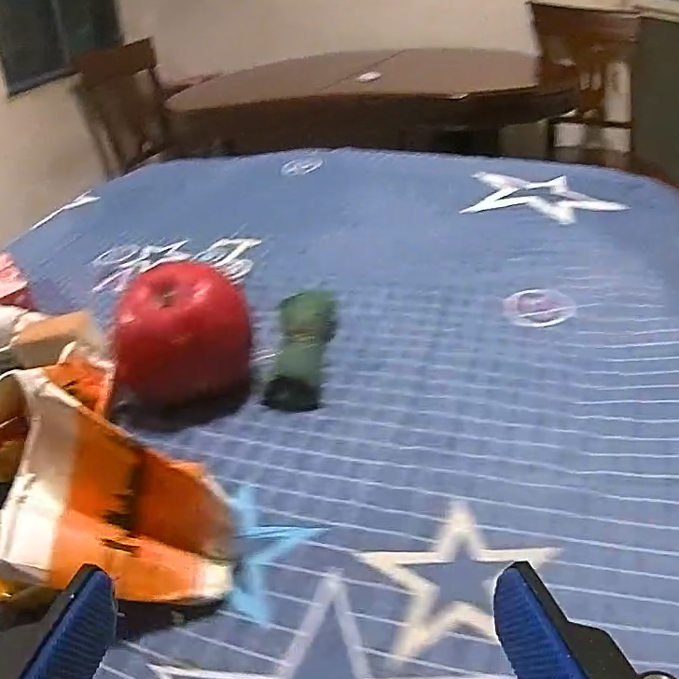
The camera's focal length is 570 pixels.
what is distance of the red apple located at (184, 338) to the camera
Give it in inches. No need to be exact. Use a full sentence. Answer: From where the picture was taken, the red apple located at (184, 338) is about 11 in away.
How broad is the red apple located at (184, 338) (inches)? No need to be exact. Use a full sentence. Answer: Width-wise, the red apple located at (184, 338) comes in at 3 in.
